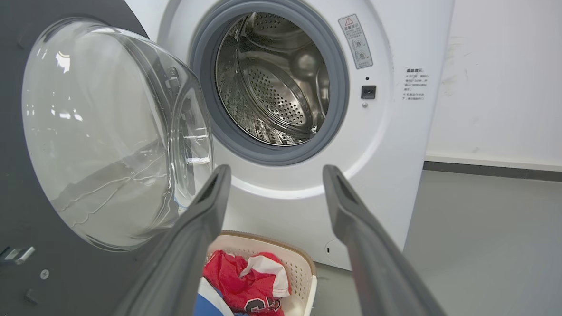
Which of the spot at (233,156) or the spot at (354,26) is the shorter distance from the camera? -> the spot at (354,26)
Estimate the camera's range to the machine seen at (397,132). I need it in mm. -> approximately 396 mm
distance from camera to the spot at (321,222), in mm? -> approximately 556 mm
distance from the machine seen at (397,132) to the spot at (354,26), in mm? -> approximately 182 mm
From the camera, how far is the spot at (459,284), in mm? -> approximately 577 mm
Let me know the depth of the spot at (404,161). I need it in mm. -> approximately 417 mm
